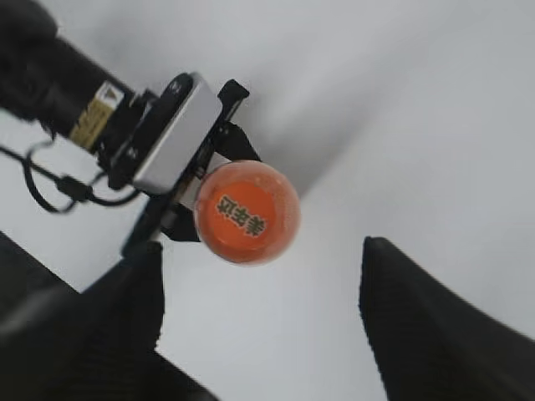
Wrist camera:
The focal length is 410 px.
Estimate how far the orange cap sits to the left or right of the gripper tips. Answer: left: 7 millimetres
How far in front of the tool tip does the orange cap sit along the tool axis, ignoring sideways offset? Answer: 53 millimetres
